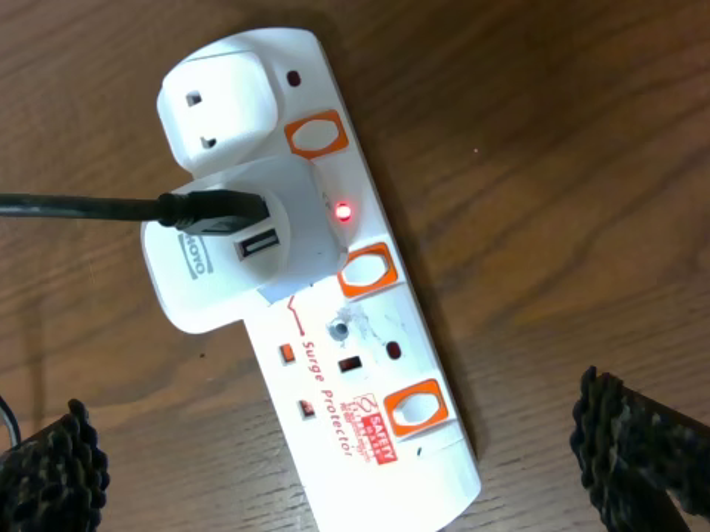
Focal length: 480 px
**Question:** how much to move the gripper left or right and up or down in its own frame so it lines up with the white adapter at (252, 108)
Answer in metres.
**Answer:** left by 0.027 m / up by 0.049 m

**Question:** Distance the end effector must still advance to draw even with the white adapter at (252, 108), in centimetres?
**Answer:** 11.7 cm

